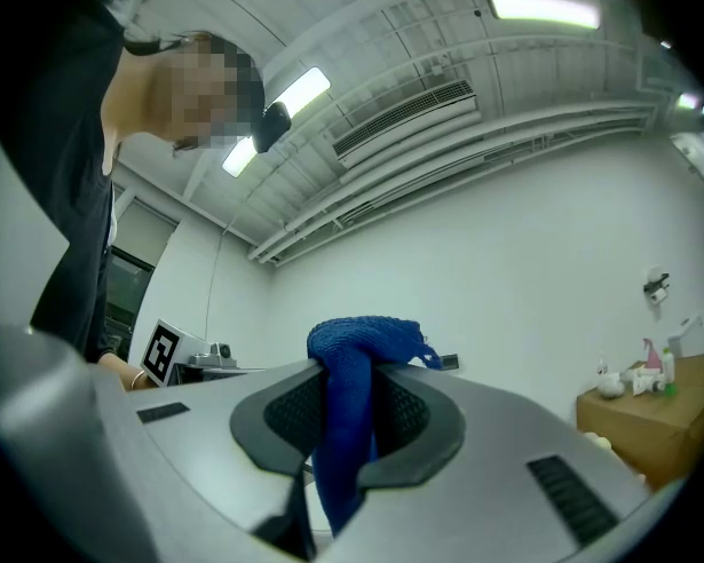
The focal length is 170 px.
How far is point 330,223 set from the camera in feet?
7.325

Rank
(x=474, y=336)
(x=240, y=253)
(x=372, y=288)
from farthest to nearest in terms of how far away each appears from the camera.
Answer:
(x=240, y=253) → (x=372, y=288) → (x=474, y=336)

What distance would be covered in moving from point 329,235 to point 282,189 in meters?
0.793

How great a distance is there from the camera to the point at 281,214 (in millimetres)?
2094

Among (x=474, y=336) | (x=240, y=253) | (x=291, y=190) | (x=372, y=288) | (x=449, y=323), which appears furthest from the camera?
(x=240, y=253)

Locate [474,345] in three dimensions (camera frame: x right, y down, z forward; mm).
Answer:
(784, 416, 939)

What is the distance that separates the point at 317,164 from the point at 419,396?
2.006m

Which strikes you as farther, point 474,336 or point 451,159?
point 451,159

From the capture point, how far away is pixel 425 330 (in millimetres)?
1163

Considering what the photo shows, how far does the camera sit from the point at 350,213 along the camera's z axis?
1880mm

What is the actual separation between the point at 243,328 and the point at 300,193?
1.847m

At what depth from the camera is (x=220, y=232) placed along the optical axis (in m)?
2.041

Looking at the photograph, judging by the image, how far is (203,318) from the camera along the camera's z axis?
5.355 feet

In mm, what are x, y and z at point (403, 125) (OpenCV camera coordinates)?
(398, -1212, 1020)

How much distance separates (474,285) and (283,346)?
2041 mm

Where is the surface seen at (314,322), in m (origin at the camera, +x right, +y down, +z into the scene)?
(-0.403, 0.435, 1.801)

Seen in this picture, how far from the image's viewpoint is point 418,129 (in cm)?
107.3

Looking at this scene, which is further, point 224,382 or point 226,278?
point 226,278

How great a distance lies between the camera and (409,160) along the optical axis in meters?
1.190

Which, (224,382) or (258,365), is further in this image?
(258,365)

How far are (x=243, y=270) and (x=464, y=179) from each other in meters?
2.859

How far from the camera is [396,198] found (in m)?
1.731

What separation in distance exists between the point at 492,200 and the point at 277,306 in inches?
108.43
